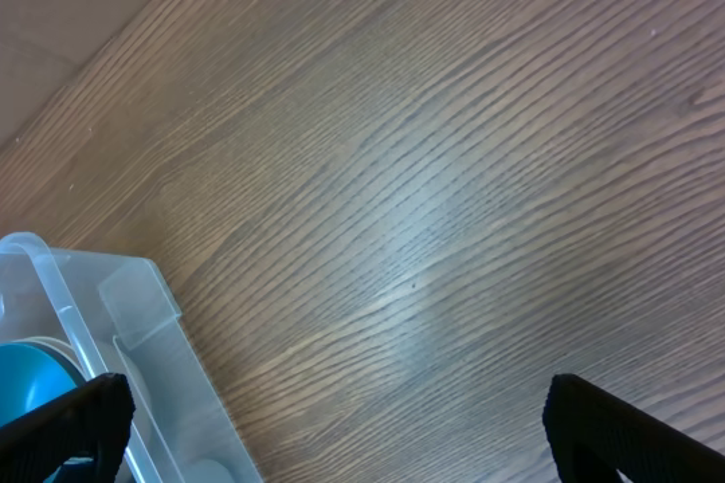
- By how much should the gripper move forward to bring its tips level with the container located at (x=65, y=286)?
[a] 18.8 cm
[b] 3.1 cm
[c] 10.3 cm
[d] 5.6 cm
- a
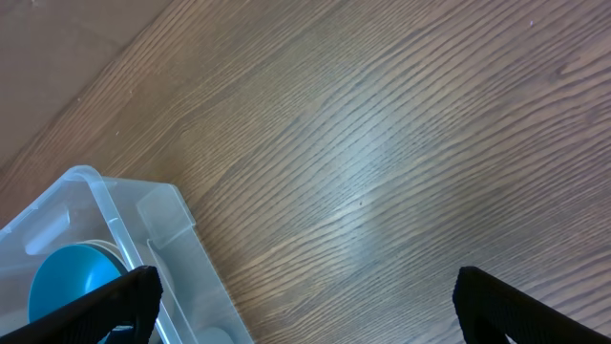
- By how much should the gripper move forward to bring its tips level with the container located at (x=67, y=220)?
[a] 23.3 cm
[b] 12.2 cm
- a
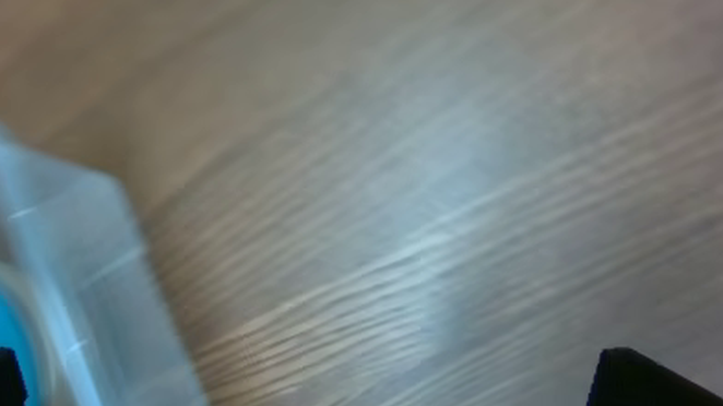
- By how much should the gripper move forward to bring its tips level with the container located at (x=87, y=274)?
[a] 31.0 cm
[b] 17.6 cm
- a
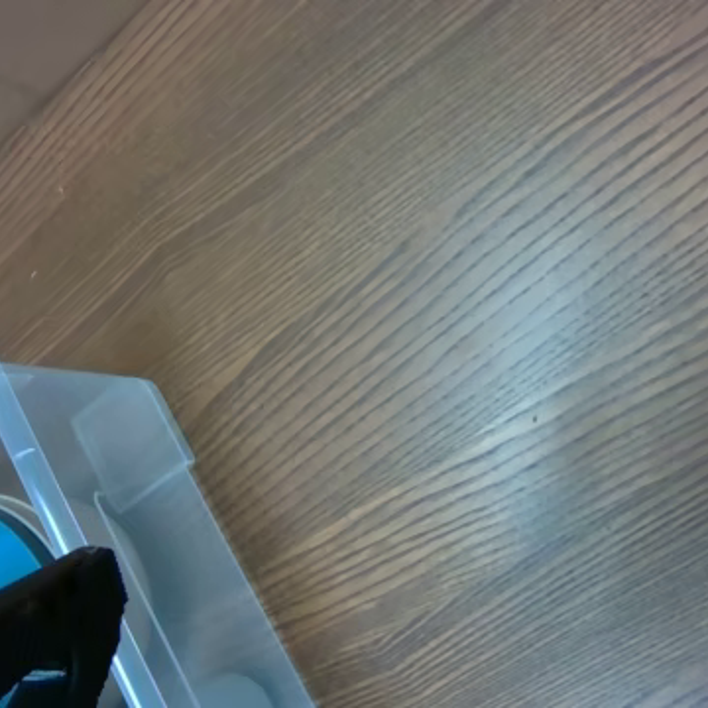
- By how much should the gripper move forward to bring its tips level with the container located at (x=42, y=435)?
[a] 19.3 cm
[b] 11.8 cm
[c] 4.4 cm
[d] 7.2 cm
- a
